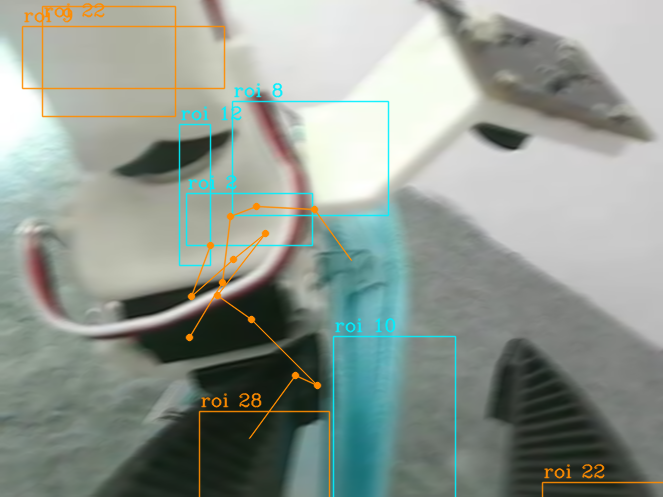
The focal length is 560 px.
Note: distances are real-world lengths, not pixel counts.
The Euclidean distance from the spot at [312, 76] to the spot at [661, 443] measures 46.1 cm.
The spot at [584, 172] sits 44.8 cm from the camera.
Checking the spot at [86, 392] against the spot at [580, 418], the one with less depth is the spot at [580, 418].
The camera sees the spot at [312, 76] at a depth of 60.4 cm.
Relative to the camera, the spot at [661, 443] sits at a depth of 37.9 cm.
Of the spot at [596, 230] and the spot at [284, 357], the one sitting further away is the spot at [596, 230].
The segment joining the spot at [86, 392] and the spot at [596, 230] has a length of 39.7 cm.
